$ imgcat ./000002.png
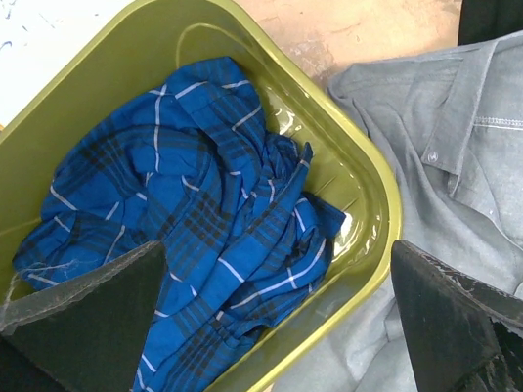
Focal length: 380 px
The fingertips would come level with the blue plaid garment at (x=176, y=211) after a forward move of 15.0 cm.
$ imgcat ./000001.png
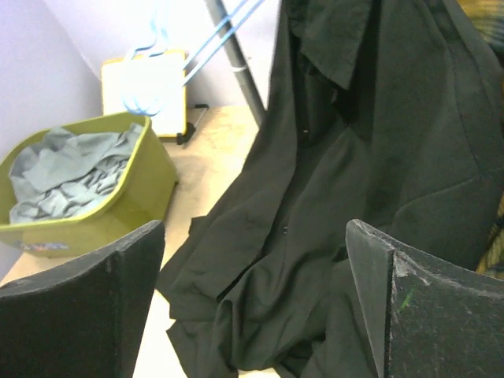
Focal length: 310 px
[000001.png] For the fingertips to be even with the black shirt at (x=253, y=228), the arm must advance 18.1 cm.
